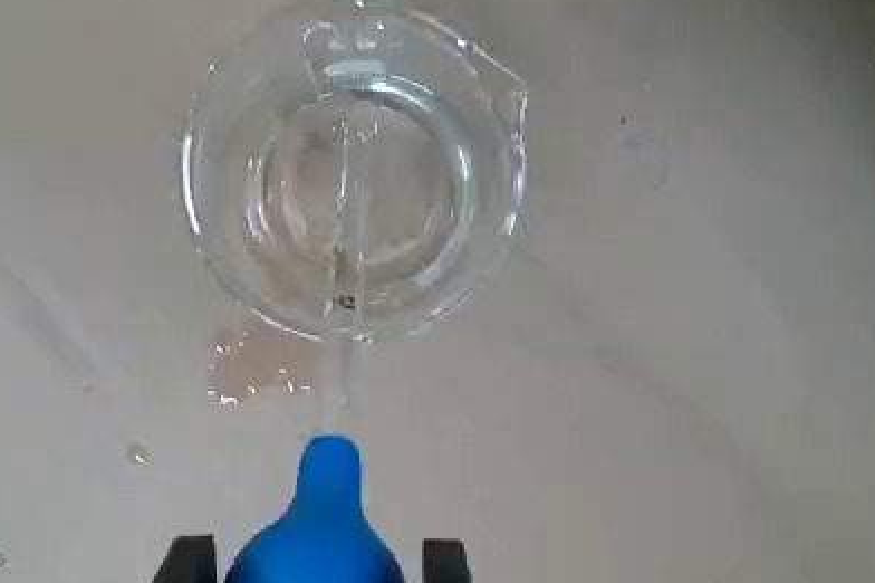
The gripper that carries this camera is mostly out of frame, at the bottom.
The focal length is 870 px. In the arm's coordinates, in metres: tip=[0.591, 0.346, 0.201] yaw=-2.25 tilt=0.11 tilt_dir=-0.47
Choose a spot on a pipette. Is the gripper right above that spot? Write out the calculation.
Pipette: at (318, 572)
Where the gripper would land: (324, 577)
Offset right in the picture ≈ 0.000 m
Offset up in the picture ≈ 0.003 m
Picture right, in the arm's axes = (cos(yaw), sin(yaw)) = (cos(-2.25), sin(-2.25)) = (-0.628, -0.778)
Picture up, in the arm's axes = (-sin(yaw), cos(yaw)) = (0.778, -0.628)
Move = offset right × picture right + offset up × picture up = 0.000 × (-0.628, -0.778) + 0.003 × (0.778, -0.628) = (0.002, -0.002) m
Goal = tip + move = (0.591, 0.346) + (0.002, -0.002) = (0.593, 0.344) m
Distance to move = √(0.002² + (-0.002)²) = 0.003 m
Lined up (within 0.02 m)? 0.003 < 0.02, so yes
